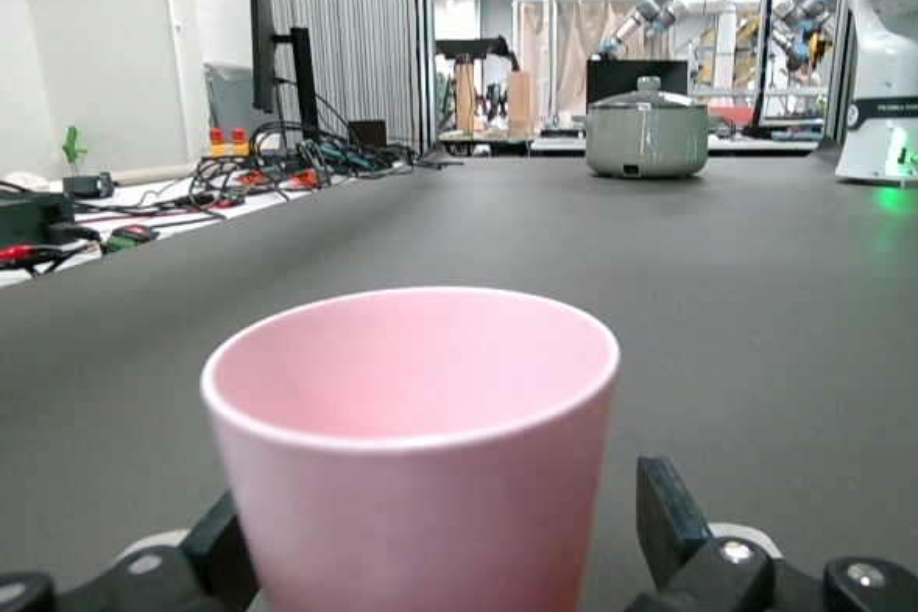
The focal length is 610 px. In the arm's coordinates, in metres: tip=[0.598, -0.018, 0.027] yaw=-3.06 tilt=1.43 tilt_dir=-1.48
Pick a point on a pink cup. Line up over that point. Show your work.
Pink cup: pixel (413, 455)
Where the gripper would land: (469, 567)
Error right in the picture ≈ 0.001 m
Error up in the picture ≈ -0.075 m (as if seen from straight overhead; perspective puts the point's pixel above the landing spot)
Picture right, in the arm's axes = (cos(yaw), sin(yaw)) = (cos(-3.06), sin(-3.06)) = (-0.997, -0.082)
Picture up, in the arm's axes = (-sin(yaw), cos(yaw)) = (0.082, -0.997)
Move = error right × picture right + error up × picture up = 0.001 × (-0.997, -0.082) + (-0.075) × (0.082, -0.997) = (-0.007, 0.075) m
New position = tip + move = (0.598, -0.018) + (-0.007, 0.075) = (0.591, 0.057) m
Length of the move = √((-0.007)² + 0.075²) = 0.075 m
Lined up before the move (within 0.02 m)? 0.075 ≥ 0.02, so no
